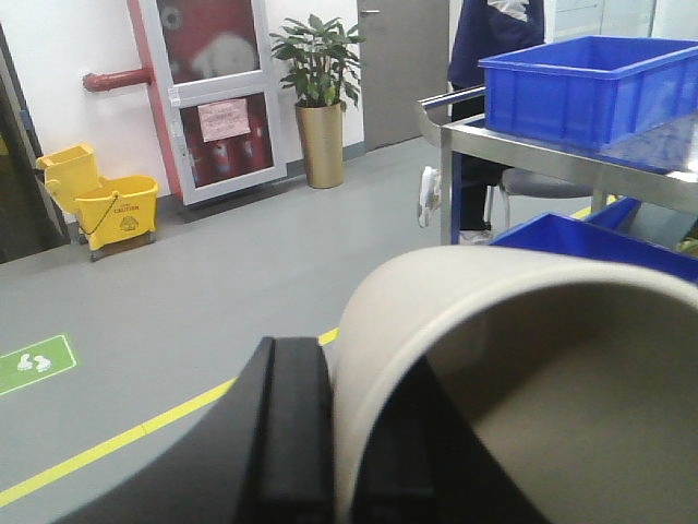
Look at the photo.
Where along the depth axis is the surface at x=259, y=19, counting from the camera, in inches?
about 118.8 in
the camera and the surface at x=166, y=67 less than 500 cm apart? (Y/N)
Y
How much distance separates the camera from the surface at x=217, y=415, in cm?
about 8.6 cm
